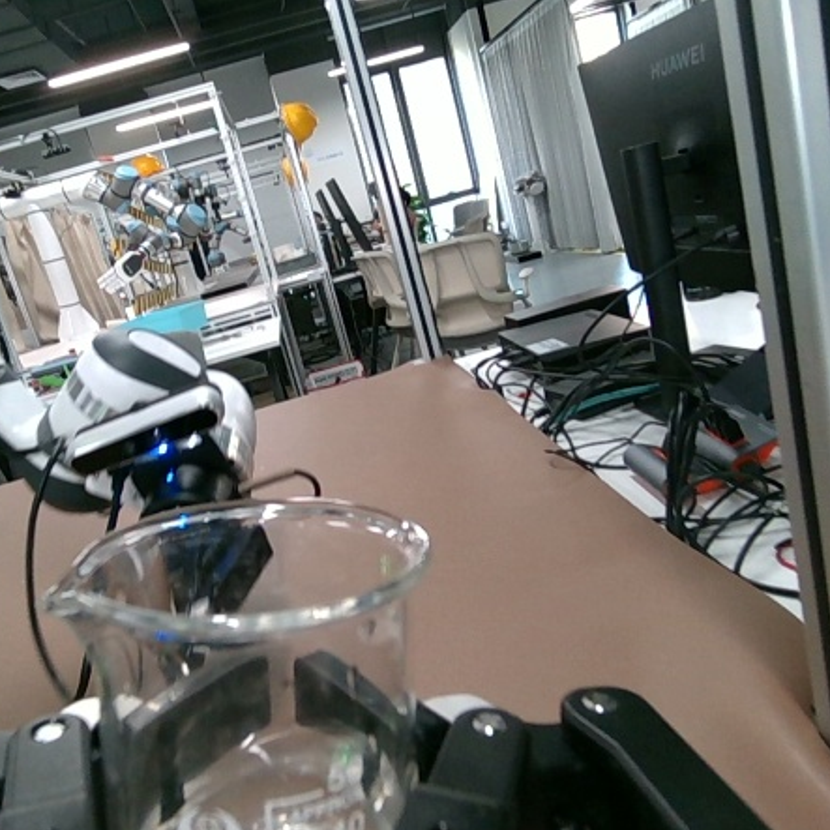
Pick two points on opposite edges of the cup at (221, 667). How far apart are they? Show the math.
Real span ≈ 4.6 cm
Endpoints: (94, 667), (403, 667)
Apparent span = 403 - 94 = 309 px
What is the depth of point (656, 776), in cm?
9.0
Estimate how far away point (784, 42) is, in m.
0.266
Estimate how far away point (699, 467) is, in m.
0.714
